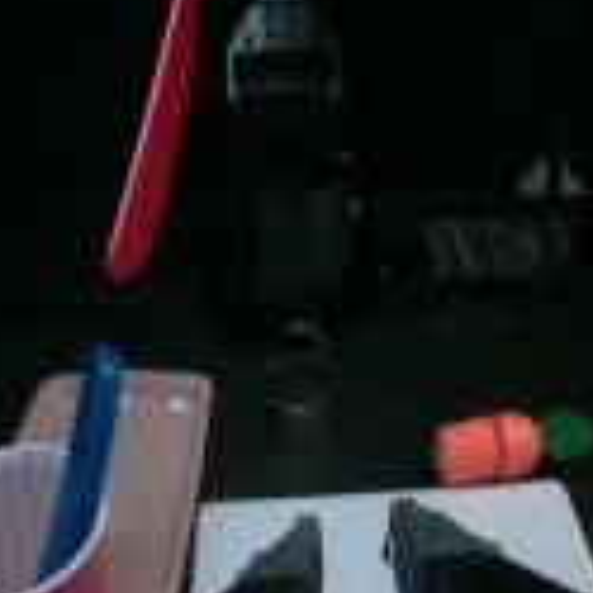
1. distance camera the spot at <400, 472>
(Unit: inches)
24.4 inches
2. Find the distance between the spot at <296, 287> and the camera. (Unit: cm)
81.2 centimeters
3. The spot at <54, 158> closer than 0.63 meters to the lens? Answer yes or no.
no
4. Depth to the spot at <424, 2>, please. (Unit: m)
0.907 meters
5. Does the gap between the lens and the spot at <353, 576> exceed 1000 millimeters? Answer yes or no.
no
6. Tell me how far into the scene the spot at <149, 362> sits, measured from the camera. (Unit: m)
0.774 meters
